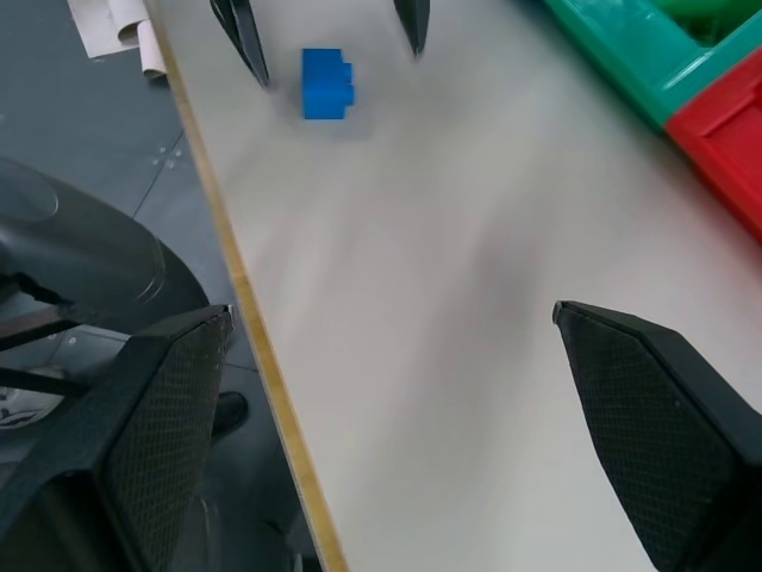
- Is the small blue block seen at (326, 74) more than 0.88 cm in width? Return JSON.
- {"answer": true}
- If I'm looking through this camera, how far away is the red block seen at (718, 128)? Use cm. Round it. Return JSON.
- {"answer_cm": 18}
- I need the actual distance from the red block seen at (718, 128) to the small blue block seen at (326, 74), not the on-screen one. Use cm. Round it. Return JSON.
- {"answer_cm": 16}
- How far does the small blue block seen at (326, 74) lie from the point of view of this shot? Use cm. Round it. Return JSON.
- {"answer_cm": 21}
